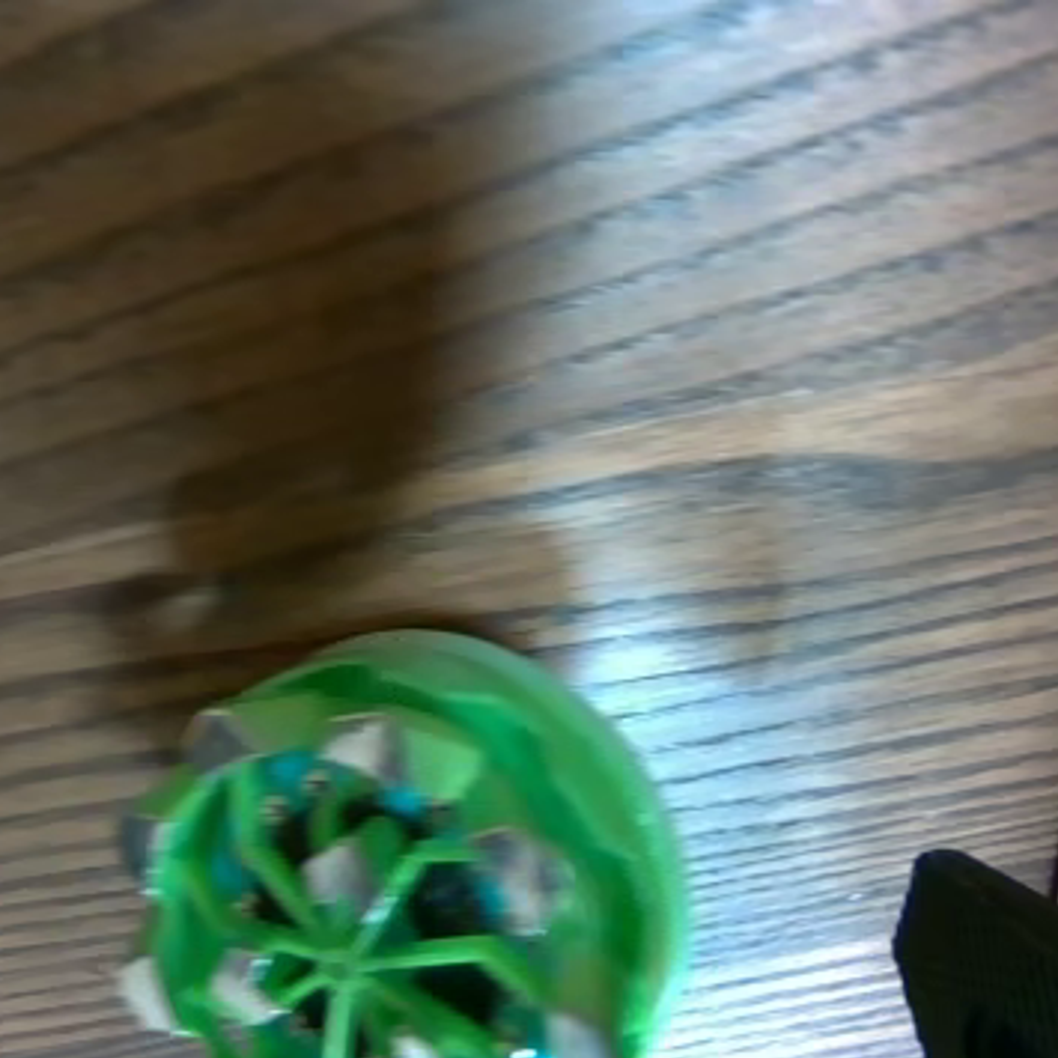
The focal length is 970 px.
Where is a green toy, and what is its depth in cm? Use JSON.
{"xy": [406, 865], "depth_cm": 8.1}
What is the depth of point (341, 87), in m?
0.082
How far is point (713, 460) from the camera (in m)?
0.099
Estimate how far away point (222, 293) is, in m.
0.089
